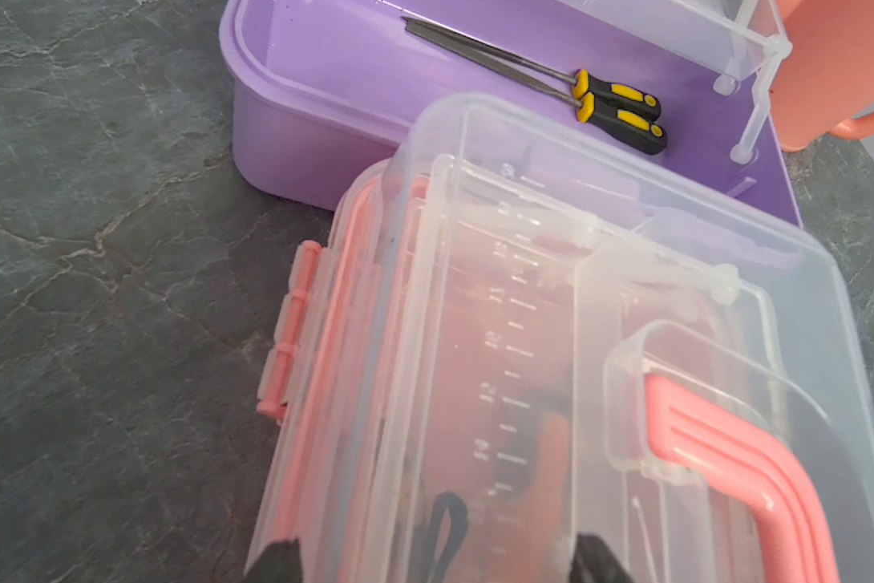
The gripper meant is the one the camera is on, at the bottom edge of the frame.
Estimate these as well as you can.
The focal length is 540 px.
[request] my fingertips and the purple toolbox located at column 327, row 67, less than 0.3 meters apart? Reply YES or NO.
[reply] YES
